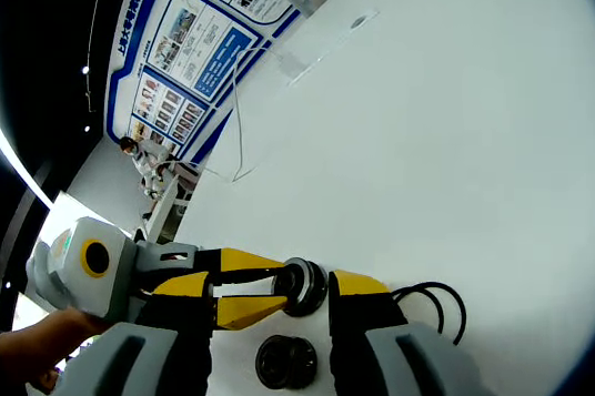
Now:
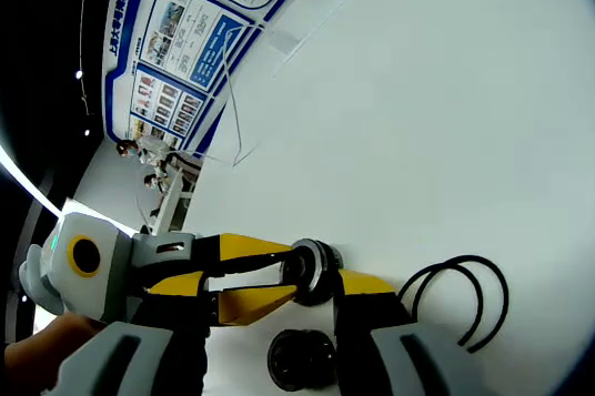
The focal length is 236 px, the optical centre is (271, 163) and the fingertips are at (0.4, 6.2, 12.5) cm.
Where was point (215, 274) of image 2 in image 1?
[216, 283]
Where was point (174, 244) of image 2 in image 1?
[178, 254]
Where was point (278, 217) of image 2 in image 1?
[271, 234]
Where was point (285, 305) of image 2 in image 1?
[275, 314]
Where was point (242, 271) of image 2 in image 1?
[239, 282]
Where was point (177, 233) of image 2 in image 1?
[180, 243]
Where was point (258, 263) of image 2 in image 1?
[253, 276]
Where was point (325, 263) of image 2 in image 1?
[312, 279]
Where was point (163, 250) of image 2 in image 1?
[167, 258]
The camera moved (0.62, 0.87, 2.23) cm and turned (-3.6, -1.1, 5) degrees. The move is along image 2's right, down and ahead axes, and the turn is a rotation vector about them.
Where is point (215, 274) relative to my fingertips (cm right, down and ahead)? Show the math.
In image 1: (216, 283)
Lens distortion: noticeable, but triangulation still works here
With the camera's turn undone = (216, 283) rotated by (3.6, 1.1, -5) degrees = (232, 268)
Parallax in x = 232 - 215 = 17 px
Pixels from centre = 232 - 271 = -39 px
Depth = (focal length · move right - pixels from centre · move ahead) / parallax = (236 · 0.62 - (-39) · 2.23) / 17 = (146.32 - (-86.97)) / 17 = 233.29 / 17 = 13.7 cm
Right of the camera ≈ -3.6 cm
Down from the camera ≈ 7.1 cm
Offset = (right, down, depth) - fingertips = (-3.6, 7.1, 13.7) - (0.4, 6.2, 12.5) = (-4.0, 0.9, 1.2) cm
Between the fingers? maybe
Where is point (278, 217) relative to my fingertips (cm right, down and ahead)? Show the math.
In image 1: (271, 234)
Lens distortion: small
With the camera's turn undone = (271, 234) rotated by (3.6, 1.1, -5) degrees = (281, 218)
Parallax in x = 281 - 278 = 3 px, too small to triangulate
Depth ≈ 22.3 cm
Right of the camera = (x - centre x) · depth / focal length = (278 - 271) · 22.3 / 236 = 0.7 cm
Down from the camera = (y - centre y) · depth / focal length = (217 - 163) · 22.3 / 236 = 5.1 cm
Offset = (right, down, depth) - fingertips = (0.7, 5.1, 22.3) - (0.4, 6.2, 12.5) = (0.3, -1.1, 9.8) cm
Between the fingers? no
